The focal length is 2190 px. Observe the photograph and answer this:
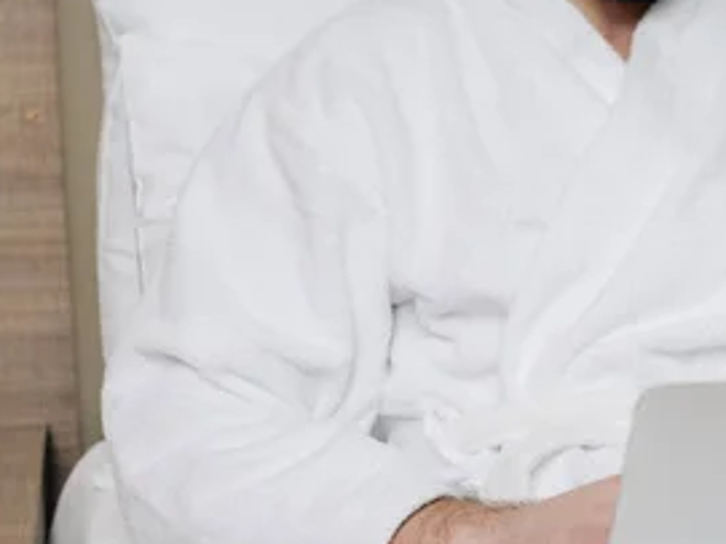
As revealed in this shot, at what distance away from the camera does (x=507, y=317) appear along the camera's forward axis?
1631mm

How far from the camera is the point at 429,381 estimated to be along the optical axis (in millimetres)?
1655

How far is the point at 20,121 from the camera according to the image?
6.20 feet

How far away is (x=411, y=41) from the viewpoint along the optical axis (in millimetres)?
1688

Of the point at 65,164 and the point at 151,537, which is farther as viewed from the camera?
the point at 65,164

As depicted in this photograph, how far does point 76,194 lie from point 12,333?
134 mm

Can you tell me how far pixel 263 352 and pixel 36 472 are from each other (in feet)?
1.11

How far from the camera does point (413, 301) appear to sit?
1.67 meters

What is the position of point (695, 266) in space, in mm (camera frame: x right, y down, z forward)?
(246, -4, 1617)

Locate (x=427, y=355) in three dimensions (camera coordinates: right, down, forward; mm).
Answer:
(49, 63, 1661)

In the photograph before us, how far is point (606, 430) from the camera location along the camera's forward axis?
1512 mm

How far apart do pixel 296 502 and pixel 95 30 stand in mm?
594

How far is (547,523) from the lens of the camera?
1.35 m

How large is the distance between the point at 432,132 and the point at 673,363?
0.25 m

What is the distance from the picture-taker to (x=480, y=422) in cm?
159

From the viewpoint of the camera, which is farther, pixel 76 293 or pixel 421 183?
pixel 76 293

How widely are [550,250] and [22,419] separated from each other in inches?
22.5

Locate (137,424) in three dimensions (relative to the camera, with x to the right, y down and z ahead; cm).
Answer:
(-16, 11, 158)

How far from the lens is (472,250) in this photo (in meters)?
1.63

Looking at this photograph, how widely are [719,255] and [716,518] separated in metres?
0.55
